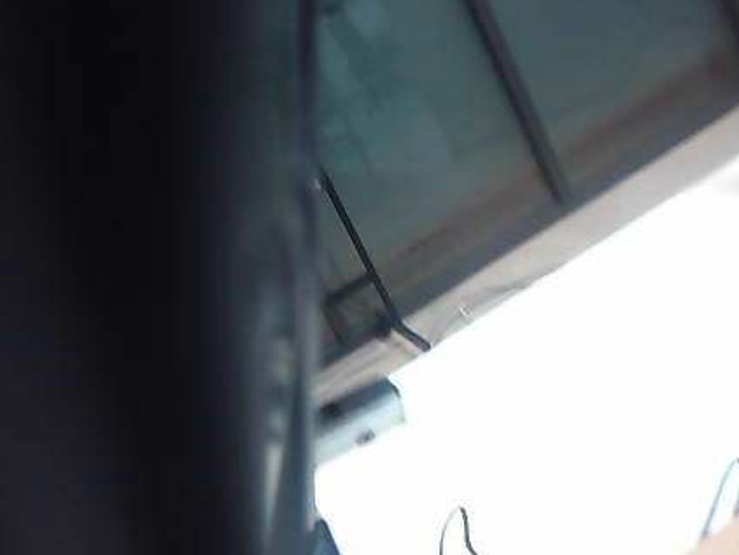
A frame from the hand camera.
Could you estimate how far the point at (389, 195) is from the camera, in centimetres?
337.2 centimetres.
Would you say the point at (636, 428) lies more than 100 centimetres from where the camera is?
No.
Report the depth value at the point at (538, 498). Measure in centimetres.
65.8 centimetres.
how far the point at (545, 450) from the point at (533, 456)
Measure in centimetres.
1.2 centimetres.
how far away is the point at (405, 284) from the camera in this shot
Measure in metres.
3.486 metres.
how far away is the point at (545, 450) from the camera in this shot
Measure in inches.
27.9 inches.
